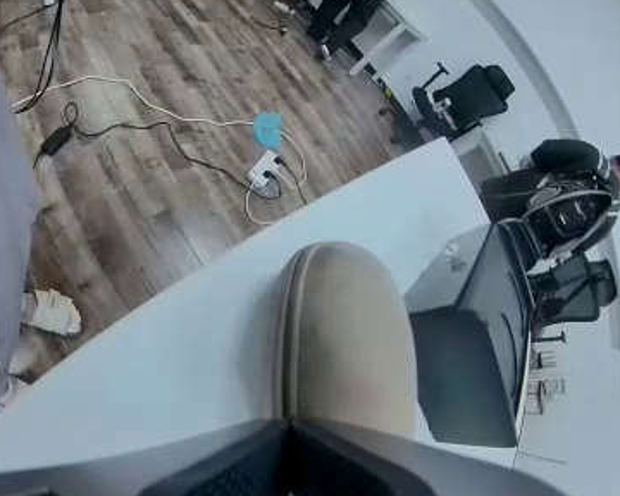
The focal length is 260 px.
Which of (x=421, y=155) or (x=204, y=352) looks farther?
(x=421, y=155)

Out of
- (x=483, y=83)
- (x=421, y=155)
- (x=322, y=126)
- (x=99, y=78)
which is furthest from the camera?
(x=483, y=83)

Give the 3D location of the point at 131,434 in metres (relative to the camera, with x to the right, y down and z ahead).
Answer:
(-0.074, 0.077, 0.077)

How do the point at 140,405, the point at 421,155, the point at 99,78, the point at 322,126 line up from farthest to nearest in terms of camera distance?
1. the point at 322,126
2. the point at 99,78
3. the point at 421,155
4. the point at 140,405

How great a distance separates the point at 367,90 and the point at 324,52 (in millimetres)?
571

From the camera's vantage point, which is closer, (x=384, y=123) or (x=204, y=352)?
(x=204, y=352)

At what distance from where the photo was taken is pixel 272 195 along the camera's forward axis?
1.057m

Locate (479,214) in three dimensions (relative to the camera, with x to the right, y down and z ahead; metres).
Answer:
(0.346, -0.076, 0.494)

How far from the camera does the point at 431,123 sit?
6.101ft

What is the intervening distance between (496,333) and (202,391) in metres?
0.213

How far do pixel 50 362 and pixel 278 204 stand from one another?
0.927m

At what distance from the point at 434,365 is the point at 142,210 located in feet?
2.720

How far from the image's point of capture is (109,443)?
0.070 meters

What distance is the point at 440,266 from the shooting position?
0.246 metres

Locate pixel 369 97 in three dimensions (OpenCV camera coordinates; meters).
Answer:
(0.516, -1.293, 2.115)

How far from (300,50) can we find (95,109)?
5.054ft

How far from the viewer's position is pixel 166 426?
0.086 metres

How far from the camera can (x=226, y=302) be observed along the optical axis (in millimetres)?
122

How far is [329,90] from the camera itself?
67.86 inches

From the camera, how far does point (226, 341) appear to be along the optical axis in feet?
0.379

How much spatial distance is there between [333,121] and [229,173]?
913 mm

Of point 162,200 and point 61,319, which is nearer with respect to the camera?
point 61,319

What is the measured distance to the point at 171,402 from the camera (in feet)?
0.300
